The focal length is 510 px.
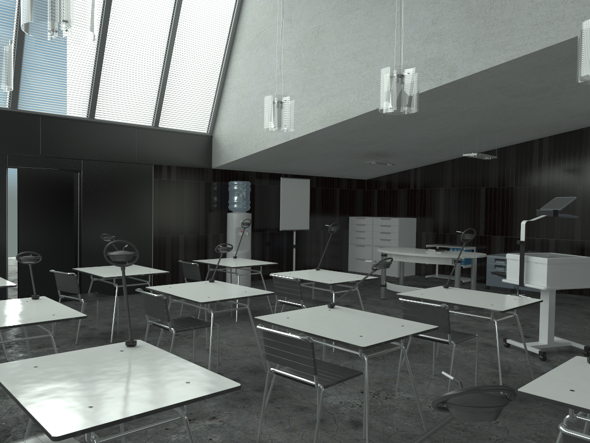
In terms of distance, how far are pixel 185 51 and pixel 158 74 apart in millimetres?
565

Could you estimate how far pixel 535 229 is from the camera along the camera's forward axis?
861 centimetres

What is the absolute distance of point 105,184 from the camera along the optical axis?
7.39 m

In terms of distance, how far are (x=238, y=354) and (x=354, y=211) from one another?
267 inches

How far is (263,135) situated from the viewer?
7591mm

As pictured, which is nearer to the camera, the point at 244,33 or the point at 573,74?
the point at 573,74

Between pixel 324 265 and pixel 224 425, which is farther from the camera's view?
pixel 324 265

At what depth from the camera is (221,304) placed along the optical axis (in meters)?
7.02

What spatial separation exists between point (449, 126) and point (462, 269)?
343cm

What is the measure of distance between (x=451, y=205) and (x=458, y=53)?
489cm

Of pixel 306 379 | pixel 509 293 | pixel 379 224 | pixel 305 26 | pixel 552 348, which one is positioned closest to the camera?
pixel 306 379

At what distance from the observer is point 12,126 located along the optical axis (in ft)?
21.5

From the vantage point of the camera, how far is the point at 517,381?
404 centimetres

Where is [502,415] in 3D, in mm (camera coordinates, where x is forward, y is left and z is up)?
(3394, -1376, -1284)

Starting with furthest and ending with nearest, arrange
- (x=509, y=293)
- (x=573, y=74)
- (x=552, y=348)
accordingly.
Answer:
1. (x=509, y=293)
2. (x=573, y=74)
3. (x=552, y=348)

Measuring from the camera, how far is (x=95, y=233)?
7.31 m

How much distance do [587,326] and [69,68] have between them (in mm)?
7282

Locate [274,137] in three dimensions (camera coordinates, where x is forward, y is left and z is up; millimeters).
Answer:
(7403, 296, 1215)

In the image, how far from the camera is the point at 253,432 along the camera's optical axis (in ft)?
10.1

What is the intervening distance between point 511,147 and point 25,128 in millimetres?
7642

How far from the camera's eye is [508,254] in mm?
4969

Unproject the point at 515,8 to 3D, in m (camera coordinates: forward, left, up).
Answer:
(4.86, -2.10, 2.02)

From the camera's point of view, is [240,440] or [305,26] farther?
[305,26]
